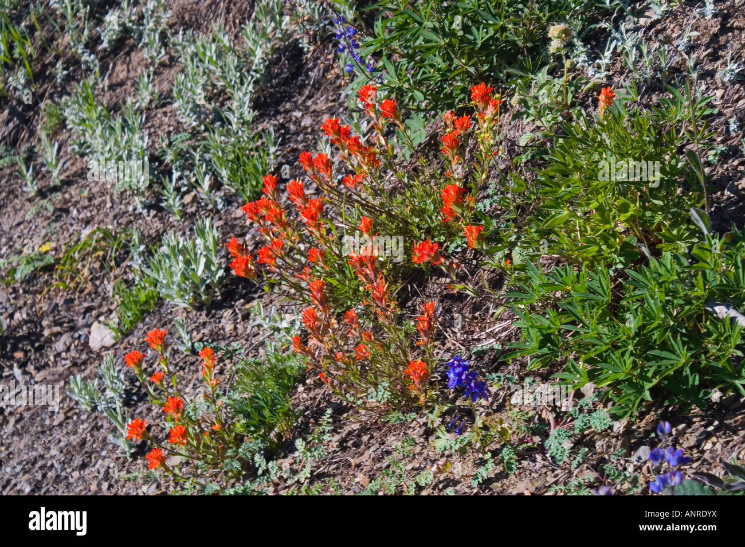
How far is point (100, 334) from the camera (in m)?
4.70
